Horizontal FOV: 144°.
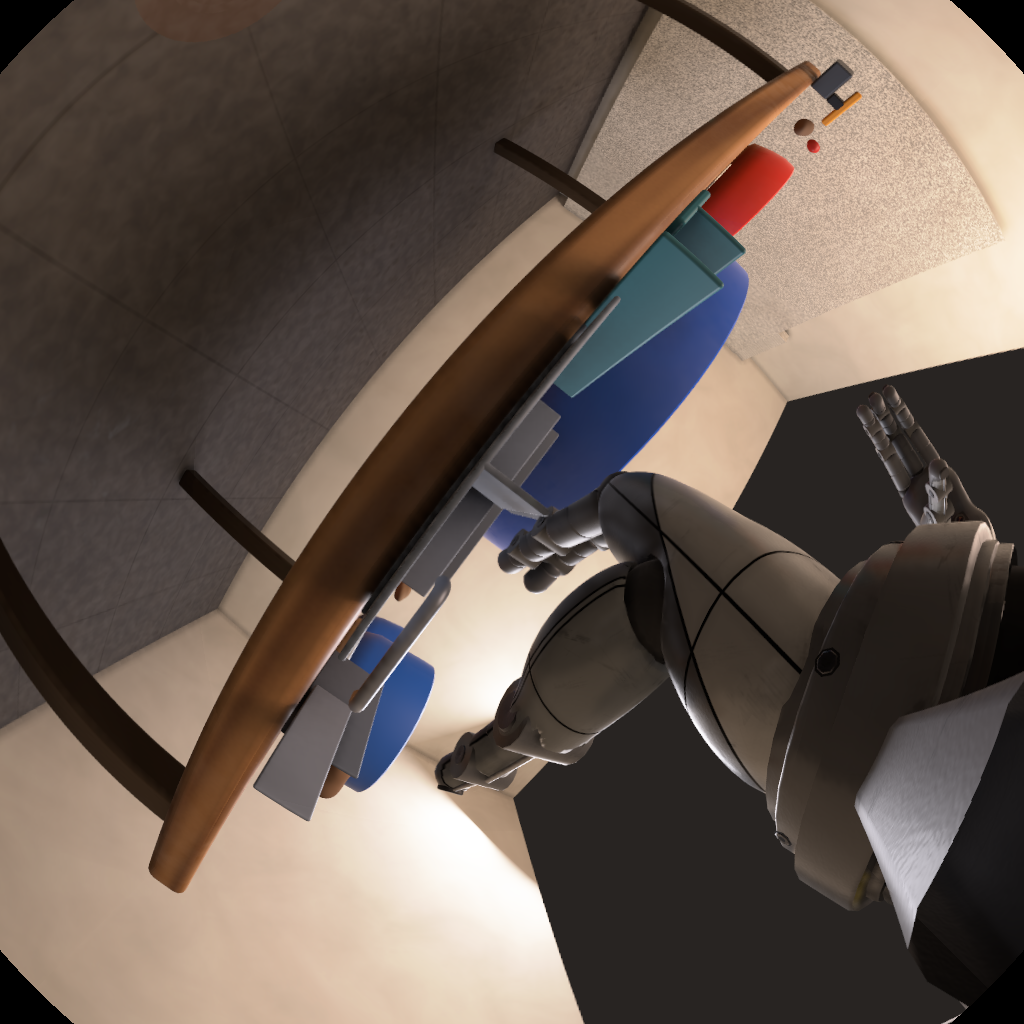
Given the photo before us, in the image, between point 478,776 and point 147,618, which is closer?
point 478,776

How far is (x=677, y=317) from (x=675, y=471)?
7.618 ft

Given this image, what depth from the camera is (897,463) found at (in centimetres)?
26.4

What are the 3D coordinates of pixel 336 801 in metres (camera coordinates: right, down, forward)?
(-0.751, 1.239, 1.316)

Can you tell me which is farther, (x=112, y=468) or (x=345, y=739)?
(x=112, y=468)

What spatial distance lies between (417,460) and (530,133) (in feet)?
6.047

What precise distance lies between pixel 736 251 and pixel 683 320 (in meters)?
0.301

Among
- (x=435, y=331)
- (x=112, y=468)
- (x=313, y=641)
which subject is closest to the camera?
(x=313, y=641)

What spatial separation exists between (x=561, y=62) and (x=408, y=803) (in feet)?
10.672

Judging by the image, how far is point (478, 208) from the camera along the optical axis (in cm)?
147.3

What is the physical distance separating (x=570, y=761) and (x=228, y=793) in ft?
0.949

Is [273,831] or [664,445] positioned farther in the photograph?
[664,445]

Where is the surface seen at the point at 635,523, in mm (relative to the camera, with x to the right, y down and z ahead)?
(32, 3, 101)

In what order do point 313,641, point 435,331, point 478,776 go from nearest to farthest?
point 478,776
point 313,641
point 435,331

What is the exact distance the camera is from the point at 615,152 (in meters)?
1.508

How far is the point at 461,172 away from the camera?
110.8 cm

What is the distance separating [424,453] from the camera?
219 millimetres

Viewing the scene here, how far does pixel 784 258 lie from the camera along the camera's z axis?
1448 millimetres

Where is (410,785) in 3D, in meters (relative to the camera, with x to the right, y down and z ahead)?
(-0.535, 1.441, 1.759)

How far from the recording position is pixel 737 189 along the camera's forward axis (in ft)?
1.997

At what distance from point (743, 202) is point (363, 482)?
0.993 metres

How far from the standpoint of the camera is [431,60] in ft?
1.697

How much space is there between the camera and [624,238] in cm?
23.4
